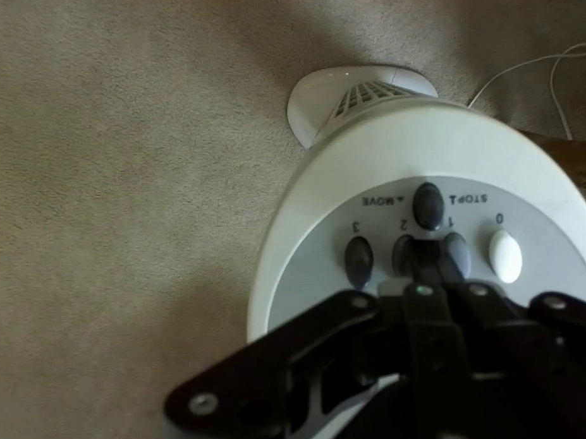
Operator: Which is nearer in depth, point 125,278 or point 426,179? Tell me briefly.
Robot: Between point 426,179 and point 125,278, the nearer to the camera turns out to be point 426,179.
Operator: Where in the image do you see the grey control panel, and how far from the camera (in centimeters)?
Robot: 315,277, 16.9 cm
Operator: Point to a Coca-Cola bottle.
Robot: I can't tell, because I don't see any Coca-Cola bottle.
